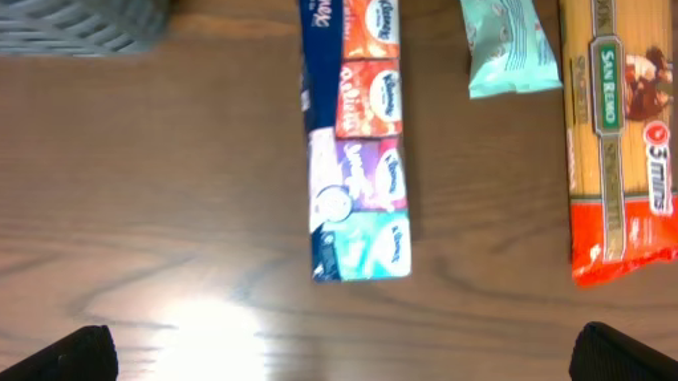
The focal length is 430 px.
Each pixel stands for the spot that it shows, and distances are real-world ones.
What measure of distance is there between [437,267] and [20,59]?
385mm

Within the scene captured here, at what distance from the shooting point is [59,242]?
0.358 metres

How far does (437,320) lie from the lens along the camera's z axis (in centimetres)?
37.3

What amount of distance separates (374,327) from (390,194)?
131 millimetres

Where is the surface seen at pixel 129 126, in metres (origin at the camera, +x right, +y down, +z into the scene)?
(-0.173, -0.052, 0.358)

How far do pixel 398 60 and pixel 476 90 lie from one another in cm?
7.4

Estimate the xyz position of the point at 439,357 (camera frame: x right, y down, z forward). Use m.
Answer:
(0.089, 0.148, 0.374)

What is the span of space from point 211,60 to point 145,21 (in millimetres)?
70

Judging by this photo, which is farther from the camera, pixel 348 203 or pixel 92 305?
pixel 92 305

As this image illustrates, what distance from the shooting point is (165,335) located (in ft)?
1.195

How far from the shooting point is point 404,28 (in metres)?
0.364

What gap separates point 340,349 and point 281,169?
16.4 cm

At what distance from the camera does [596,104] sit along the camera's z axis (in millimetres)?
343

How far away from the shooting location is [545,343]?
0.377 meters

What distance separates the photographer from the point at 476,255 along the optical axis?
1.221ft

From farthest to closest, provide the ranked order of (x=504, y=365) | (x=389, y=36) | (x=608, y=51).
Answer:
1. (x=504, y=365)
2. (x=608, y=51)
3. (x=389, y=36)

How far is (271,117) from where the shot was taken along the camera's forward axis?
36.2 centimetres

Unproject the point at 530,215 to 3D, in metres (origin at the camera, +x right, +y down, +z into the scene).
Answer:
(0.167, 0.022, 0.373)

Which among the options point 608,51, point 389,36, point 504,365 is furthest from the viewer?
point 504,365

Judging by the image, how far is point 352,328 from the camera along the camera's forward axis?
37.0cm

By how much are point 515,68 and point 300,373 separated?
1.009 feet

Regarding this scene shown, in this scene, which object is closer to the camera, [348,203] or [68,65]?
[348,203]

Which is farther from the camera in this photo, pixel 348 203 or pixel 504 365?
pixel 504 365
